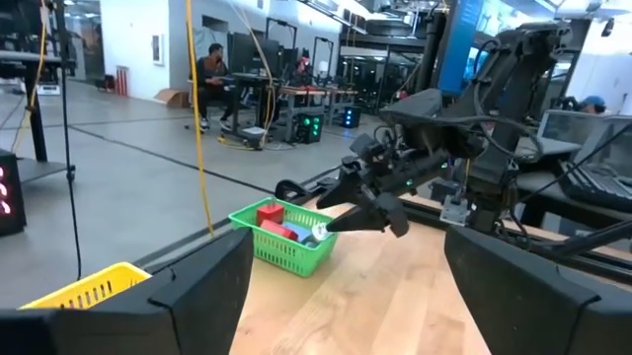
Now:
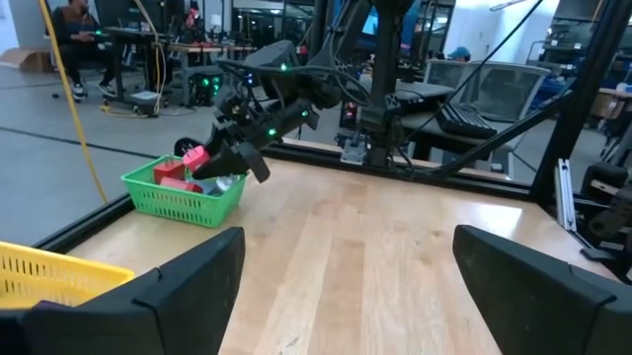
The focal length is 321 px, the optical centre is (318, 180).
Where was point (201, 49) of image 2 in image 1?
[307, 92]
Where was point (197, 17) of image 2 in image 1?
[307, 64]
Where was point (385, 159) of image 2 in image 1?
[493, 223]
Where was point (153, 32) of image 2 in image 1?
[269, 76]
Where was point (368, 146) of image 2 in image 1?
[473, 206]
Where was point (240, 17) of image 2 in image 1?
[345, 63]
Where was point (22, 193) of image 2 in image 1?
[150, 207]
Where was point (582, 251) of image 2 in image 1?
out of view
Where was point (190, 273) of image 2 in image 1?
on the gripper
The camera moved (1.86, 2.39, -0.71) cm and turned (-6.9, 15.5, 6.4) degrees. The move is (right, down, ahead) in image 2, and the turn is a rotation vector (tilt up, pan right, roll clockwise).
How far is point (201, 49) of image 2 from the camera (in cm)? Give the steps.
In image 1: (307, 92)
Lens distortion: small
With the camera's turn undone = (307, 92) rotated by (6.9, -15.5, -6.4) degrees = (201, 50)
Parallax in y = 50 - 49 = 1 px, too small to triangulate
Estimated depth ≈ 442.6 cm
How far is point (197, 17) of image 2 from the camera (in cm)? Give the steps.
In image 1: (307, 64)
Lens distortion: small
With the camera's turn undone = (307, 64) rotated by (6.9, -15.5, -6.4) degrees = (197, 17)
Parallax in x = 197 - 197 = 0 px, too small to triangulate
Estimated depth ≈ 436.7 cm
